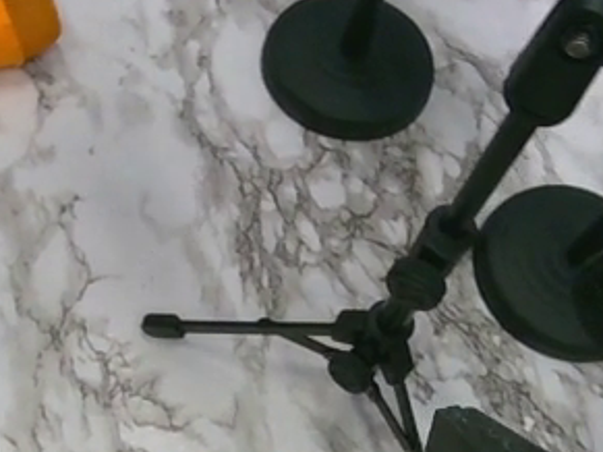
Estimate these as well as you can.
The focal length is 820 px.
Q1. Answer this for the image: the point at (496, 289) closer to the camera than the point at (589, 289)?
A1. no

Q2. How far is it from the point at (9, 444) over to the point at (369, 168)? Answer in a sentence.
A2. They're about 10.3 inches apart.

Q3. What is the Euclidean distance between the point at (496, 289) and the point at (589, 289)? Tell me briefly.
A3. Close to 7.1 inches.

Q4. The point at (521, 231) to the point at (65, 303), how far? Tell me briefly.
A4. Around 10.3 inches, point to point.

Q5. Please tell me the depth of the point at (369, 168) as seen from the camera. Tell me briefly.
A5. Estimated at 19.8 inches.

